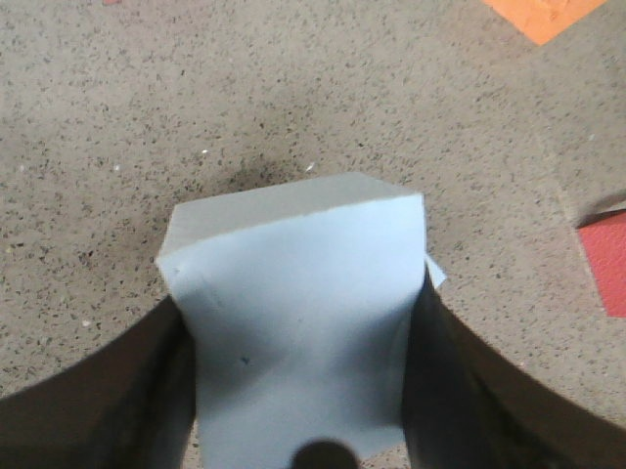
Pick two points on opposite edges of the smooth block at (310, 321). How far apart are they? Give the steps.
Real size ≈ 4.9 cm
Opposite edges: (194, 336), (411, 308)
Size in the image = √((411 - 194)² + (336 - 308)²) = 219 px
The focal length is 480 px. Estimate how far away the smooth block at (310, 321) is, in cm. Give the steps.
Distance = focal length · real size / size in the image = 480 · 4.9 / 219 = 10.7 cm
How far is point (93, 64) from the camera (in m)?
0.264
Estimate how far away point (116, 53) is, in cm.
26.7
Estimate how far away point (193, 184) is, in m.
0.267
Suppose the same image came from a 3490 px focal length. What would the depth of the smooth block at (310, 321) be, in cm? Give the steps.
Distance = focal length · real size / size in the image = 3490 · 4.9 / 219 = 78.1 cm
